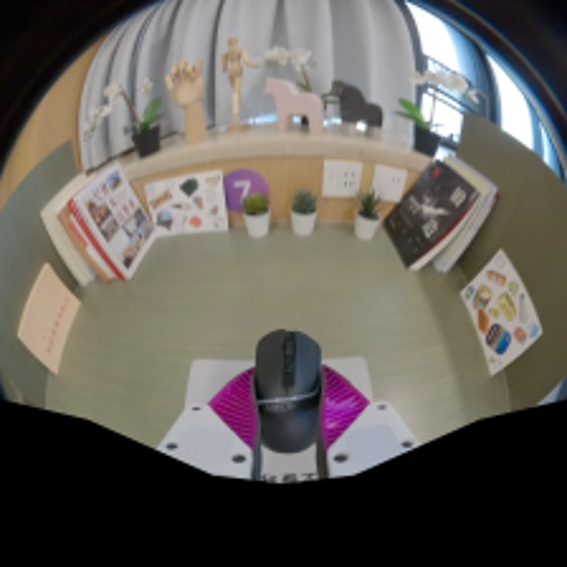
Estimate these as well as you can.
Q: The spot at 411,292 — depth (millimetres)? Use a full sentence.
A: The spot at 411,292 has a depth from the camera of 380 millimetres.
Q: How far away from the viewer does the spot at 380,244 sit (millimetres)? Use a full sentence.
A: Seen from the camera, the spot at 380,244 lies at a depth of 476 millimetres.
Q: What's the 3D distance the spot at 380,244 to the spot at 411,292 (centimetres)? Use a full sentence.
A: The straight-line distance between the spot at 380,244 and the spot at 411,292 is 14.6 centimetres.
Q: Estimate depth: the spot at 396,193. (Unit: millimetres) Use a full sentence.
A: Measured from the camera, the spot at 396,193 is 456 millimetres away.
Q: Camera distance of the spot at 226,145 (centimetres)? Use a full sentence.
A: From where the picture was taken, the spot at 226,145 is about 38.4 centimetres away.
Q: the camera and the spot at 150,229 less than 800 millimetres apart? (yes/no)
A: Yes.
